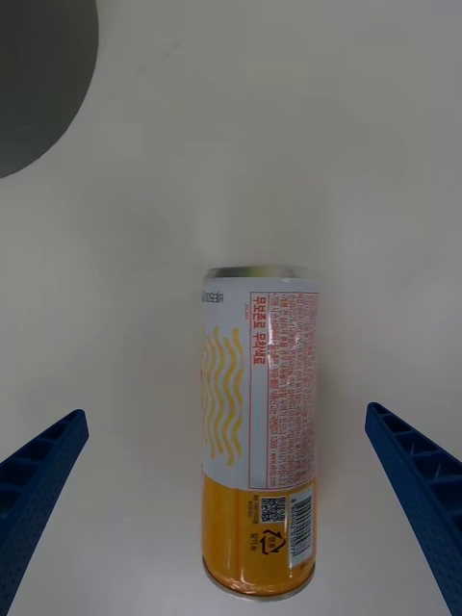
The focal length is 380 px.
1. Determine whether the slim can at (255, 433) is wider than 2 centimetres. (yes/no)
Yes
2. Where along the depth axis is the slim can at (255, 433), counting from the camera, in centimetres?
The camera is 14.7 centimetres from the slim can at (255, 433).
